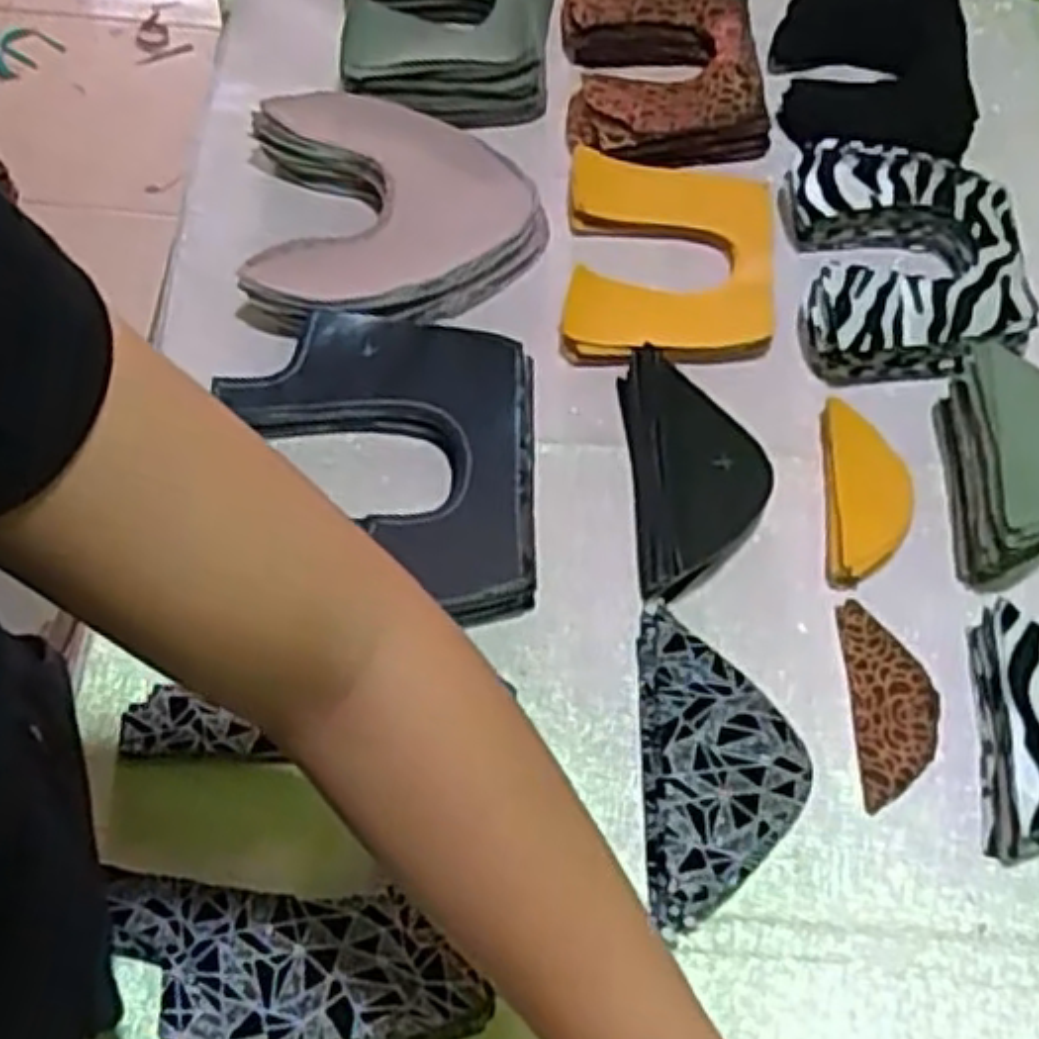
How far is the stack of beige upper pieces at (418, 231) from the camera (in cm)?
72.3
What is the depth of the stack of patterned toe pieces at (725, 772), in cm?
57.5
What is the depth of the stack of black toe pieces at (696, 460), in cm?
65.5
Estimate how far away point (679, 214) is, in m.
0.712
